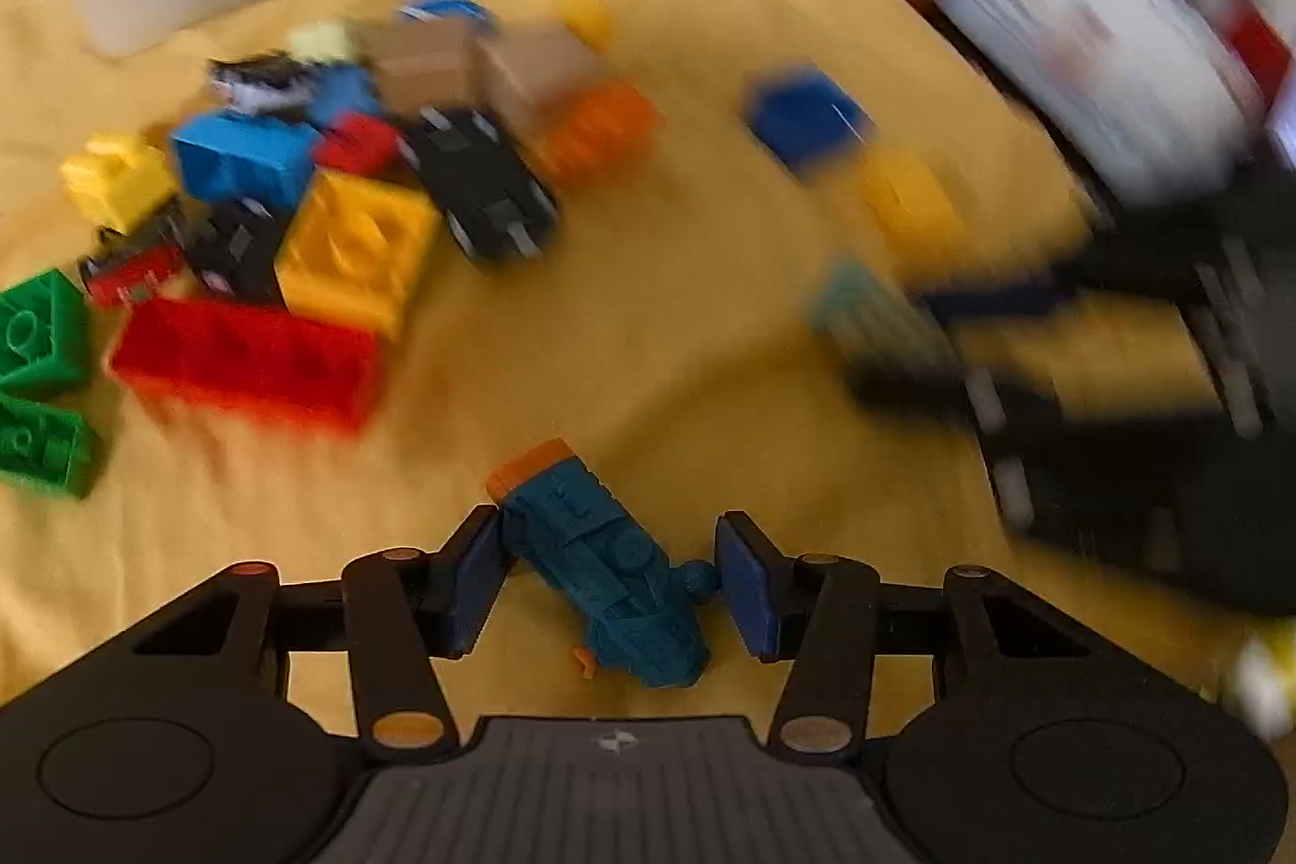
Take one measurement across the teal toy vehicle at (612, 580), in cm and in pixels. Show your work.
Physical size ≈ 6.0 cm
Edges: (497, 486), (708, 658)
Size in pixels = √((708 - 497)² + (658 - 486)²) = 272 px
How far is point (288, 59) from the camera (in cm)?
19.2
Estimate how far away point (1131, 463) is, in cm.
10.6
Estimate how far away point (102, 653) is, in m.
0.062
